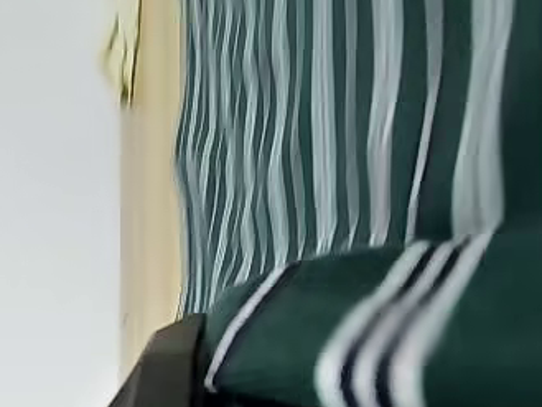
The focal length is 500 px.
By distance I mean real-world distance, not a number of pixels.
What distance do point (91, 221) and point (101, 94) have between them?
17.9 centimetres

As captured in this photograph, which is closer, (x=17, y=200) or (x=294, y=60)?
(x=294, y=60)

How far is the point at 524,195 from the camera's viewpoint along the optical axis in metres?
0.098

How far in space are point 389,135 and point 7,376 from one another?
616mm

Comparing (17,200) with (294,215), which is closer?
(294,215)

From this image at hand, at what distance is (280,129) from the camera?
0.203 metres

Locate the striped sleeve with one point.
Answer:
[443, 335]

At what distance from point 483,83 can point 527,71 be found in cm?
1.0

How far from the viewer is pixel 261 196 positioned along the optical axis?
0.220 meters

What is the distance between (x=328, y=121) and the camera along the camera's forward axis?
6.65 inches

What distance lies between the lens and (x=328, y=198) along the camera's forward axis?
167mm

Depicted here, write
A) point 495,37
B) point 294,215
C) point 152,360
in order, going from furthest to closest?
point 294,215 → point 495,37 → point 152,360

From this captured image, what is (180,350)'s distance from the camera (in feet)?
0.241

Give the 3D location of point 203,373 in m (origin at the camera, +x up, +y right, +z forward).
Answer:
(-0.025, -0.010, 0.070)

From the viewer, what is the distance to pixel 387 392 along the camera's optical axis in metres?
0.073

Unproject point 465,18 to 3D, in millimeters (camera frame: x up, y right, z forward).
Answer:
(37, 39, 115)

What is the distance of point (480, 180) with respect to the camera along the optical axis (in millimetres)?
107

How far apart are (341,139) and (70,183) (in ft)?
1.900
